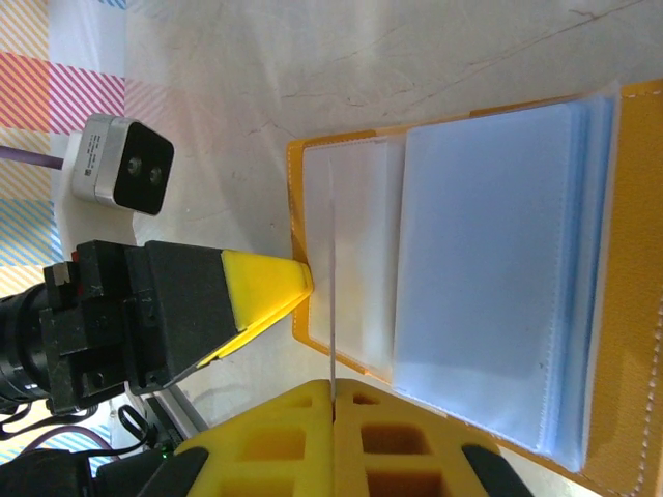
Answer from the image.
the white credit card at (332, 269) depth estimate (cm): 18.1
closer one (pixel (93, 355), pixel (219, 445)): pixel (219, 445)
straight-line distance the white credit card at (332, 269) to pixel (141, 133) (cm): 11.3
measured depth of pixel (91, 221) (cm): 19.5
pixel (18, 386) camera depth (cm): 18.6
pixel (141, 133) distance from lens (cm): 19.4
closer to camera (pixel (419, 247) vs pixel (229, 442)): pixel (229, 442)
